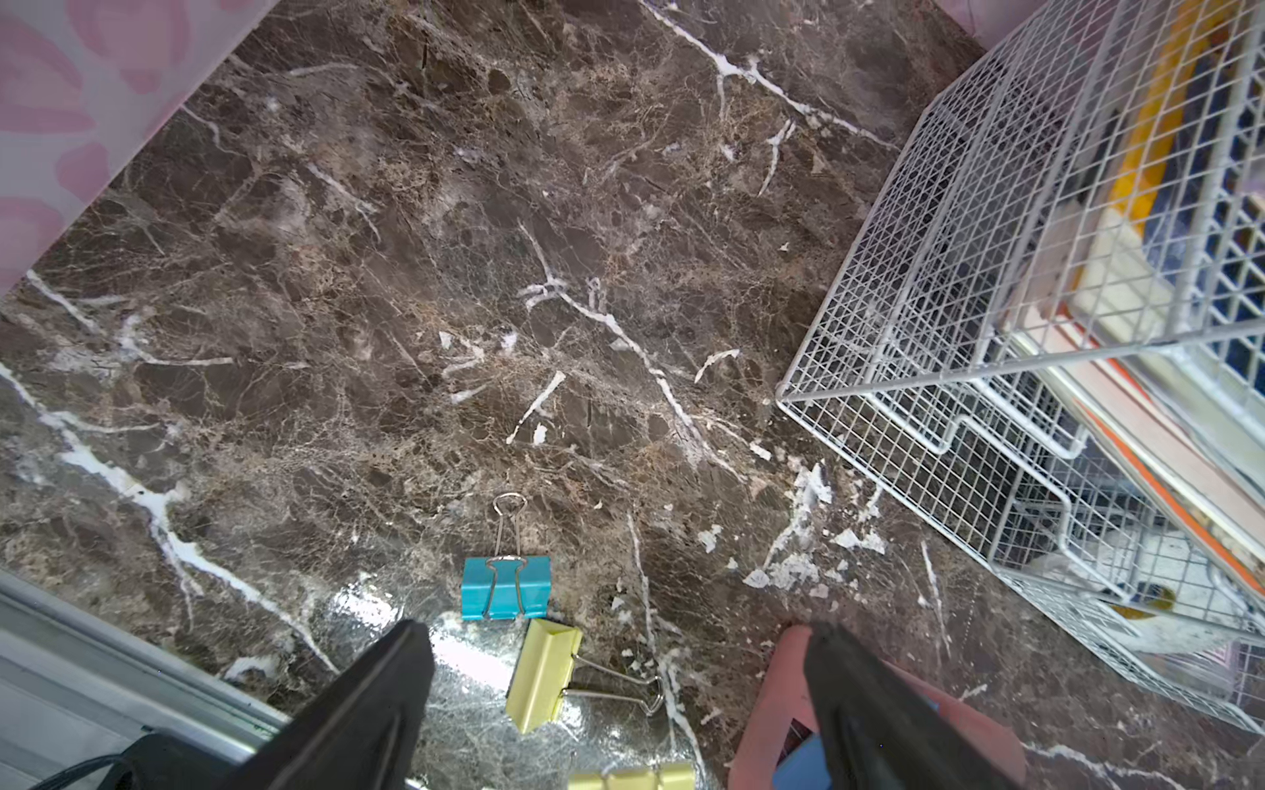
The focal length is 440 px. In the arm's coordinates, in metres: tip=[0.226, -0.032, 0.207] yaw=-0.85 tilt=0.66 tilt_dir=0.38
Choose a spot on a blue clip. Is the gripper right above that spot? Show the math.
Blue clip: pixel (489, 602)
Going straight down, the gripper lands at: (541, 525)
Offset right in the picture ~ -0.030 m
Offset up in the picture ~ -0.037 m
Picture right, in the arm's axes = (cos(yaw), sin(yaw)) = (cos(-0.85), sin(-0.85)) = (0.660, -0.751)
Picture up, in the arm's axes = (-sin(yaw), cos(yaw)) = (0.751, 0.660)
Move = offset right * picture right + offset up * picture up = -0.030 * (0.660, -0.751) + (-0.037) * (0.751, 0.660) = (-0.048, -0.002) m
New position = tip + move = (0.226, -0.032) + (-0.048, -0.002) = (0.178, -0.034) m
Length of the move = sqrt((-0.048)**2 + (-0.002)**2) = 0.048 m
Lined up (within 0.02 m)? 0.048 >= 0.02, so no
